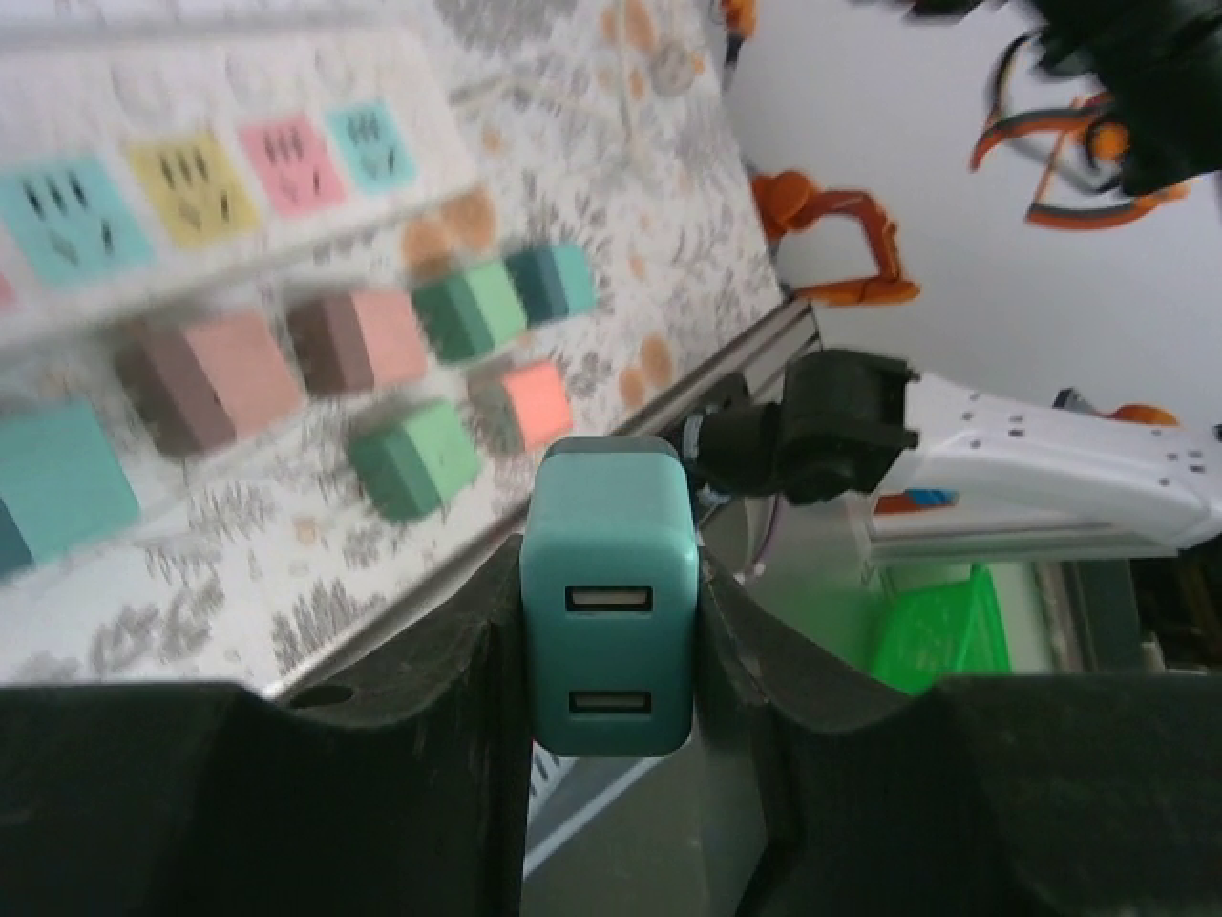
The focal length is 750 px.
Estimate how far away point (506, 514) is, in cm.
39.2
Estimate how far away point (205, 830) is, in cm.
3.7
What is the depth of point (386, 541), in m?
0.33
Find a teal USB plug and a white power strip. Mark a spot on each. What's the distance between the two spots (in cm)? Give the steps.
Teal USB plug: pixel (608, 554), depth ≈ 10.6 cm
White power strip: pixel (180, 161), depth ≈ 24.8 cm
Gap in the image plane ≈ 18.2 cm
Depth gap = 24.8 - 10.6 = 14.2 cm
Straight-line distance = sqrt(gap in the image plane^2 + depth gap^2) = sqrt(18.2^2 + 14.2^2) = 23.1 cm
